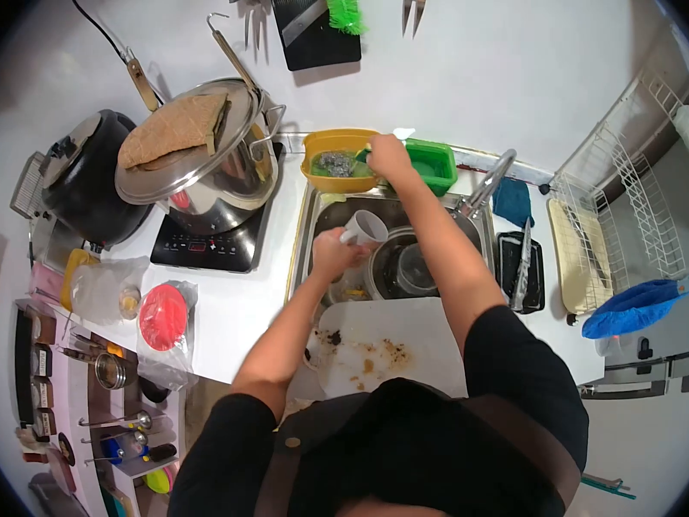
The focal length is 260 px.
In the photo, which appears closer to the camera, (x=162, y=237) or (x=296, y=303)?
(x=296, y=303)

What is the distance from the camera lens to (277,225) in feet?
1.940

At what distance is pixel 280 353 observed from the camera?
0.353 meters

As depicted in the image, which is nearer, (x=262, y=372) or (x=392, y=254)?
(x=262, y=372)

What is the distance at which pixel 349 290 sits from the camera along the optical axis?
0.719 m

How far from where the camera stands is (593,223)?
55.1 centimetres

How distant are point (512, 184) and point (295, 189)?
59.9 cm

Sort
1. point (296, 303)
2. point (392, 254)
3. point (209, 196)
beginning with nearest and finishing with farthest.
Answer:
point (296, 303) < point (209, 196) < point (392, 254)

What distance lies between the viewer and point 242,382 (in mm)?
316

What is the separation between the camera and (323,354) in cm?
47.9

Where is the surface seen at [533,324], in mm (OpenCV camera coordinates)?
(440, 152, 484)

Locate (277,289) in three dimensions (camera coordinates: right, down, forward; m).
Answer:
(-0.138, 0.064, 0.534)

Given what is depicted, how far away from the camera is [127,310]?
0.476 meters

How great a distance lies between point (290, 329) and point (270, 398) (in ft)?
0.358

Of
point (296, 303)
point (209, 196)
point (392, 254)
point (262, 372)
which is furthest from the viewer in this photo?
point (392, 254)

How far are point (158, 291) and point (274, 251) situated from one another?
294mm

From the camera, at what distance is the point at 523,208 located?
0.588 metres

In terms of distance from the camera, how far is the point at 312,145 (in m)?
0.595

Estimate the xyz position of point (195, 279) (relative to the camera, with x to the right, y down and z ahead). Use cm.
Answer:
(-34.4, 4.8, 53.8)

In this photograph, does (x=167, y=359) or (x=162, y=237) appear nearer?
(x=167, y=359)

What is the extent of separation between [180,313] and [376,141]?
519 mm

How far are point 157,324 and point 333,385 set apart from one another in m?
0.401

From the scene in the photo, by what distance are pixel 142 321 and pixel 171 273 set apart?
0.142 metres
